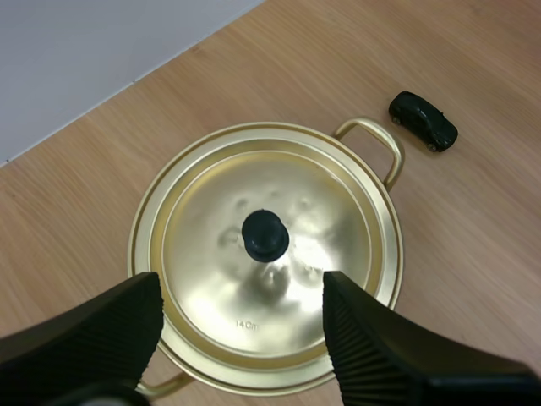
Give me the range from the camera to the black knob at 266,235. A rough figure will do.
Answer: 18 centimeters.
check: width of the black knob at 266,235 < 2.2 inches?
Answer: Yes.
